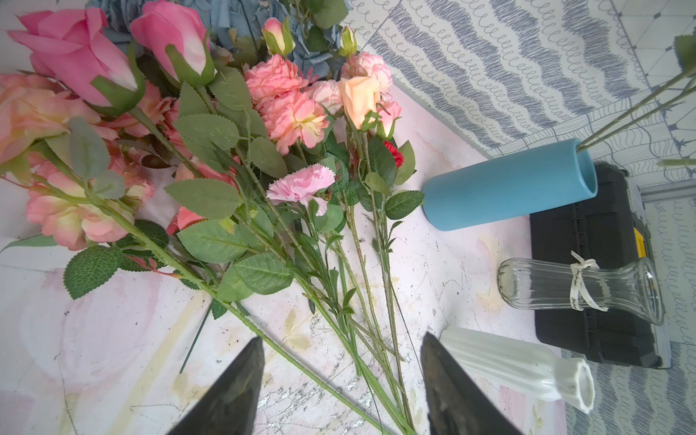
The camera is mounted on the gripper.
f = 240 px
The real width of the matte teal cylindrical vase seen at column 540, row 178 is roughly 0.081 meters.
